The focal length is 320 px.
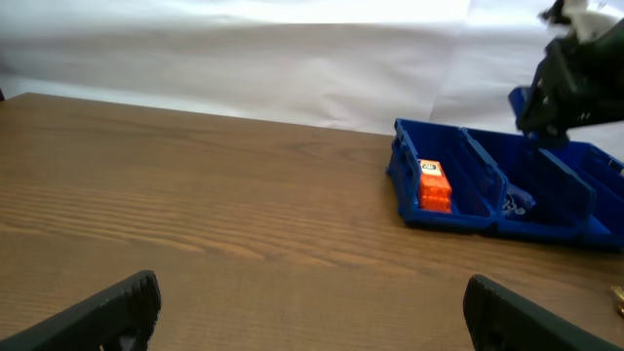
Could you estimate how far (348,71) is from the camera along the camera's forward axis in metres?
0.564

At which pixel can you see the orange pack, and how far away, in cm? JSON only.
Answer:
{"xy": [435, 185], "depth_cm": 39.5}

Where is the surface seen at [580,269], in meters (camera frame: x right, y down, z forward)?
(0.314, 0.106, 0.357)

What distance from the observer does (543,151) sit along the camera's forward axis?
1.404 feet

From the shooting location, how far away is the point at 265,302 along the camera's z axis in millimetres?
280

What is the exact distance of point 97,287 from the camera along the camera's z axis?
27.4cm

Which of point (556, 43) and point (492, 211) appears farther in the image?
point (492, 211)

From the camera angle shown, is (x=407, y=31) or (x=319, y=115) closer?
(x=407, y=31)

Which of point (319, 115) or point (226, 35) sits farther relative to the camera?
point (319, 115)

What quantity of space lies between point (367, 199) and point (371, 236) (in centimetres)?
7.3

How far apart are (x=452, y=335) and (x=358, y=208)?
0.596 ft

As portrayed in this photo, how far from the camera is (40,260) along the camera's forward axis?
0.290 metres

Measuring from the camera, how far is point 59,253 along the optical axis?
11.81 inches

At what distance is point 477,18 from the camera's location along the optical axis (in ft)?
1.653

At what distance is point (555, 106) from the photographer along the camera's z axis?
298 millimetres

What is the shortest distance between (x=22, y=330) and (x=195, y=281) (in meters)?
0.126

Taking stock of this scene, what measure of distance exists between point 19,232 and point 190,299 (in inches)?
7.87

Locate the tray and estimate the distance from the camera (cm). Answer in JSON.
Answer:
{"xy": [440, 219], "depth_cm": 36.9}

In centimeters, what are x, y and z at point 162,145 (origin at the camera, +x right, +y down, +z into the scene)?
(-22.4, -4.8, 49.5)
